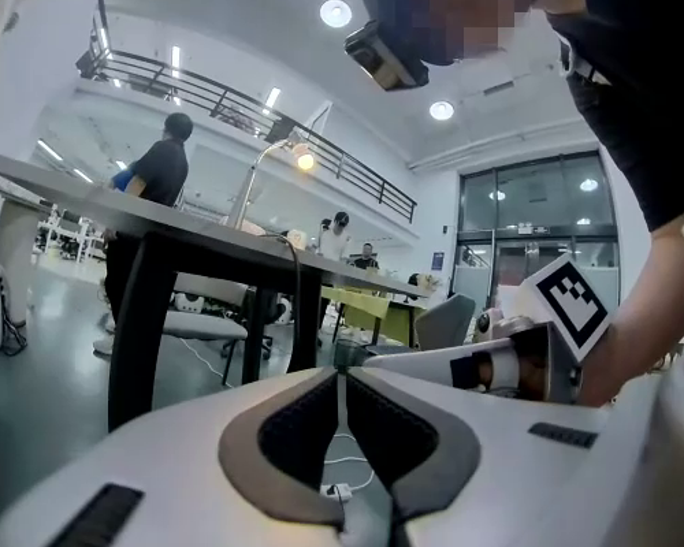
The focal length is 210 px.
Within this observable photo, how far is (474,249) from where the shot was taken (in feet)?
13.692

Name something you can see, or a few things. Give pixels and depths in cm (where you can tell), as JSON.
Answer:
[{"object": "long dark-legged table", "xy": [181, 233]}, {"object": "lamp", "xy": [304, 162], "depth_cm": 61.1}]

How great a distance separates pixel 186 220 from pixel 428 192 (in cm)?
609.0

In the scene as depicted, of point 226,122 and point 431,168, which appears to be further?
point 431,168

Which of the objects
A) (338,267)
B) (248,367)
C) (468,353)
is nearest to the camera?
(468,353)

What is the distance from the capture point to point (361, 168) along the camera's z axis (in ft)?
14.781

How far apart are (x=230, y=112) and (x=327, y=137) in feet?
6.664

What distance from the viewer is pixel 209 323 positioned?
0.862 metres

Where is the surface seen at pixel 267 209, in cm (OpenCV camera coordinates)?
(-165.6, -141.0, 432.5)

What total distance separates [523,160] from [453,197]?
190.1cm

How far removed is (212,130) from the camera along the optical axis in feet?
8.068

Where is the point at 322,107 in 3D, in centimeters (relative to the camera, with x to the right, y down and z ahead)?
(-51.9, -429.8, 445.2)

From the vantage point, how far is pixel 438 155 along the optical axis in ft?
15.136

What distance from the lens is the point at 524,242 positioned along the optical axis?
3.341 m

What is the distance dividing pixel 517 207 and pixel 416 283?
2858 mm

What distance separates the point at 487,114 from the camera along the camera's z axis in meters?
3.215

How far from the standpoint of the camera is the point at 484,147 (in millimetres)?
3764

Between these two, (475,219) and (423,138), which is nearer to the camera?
(475,219)
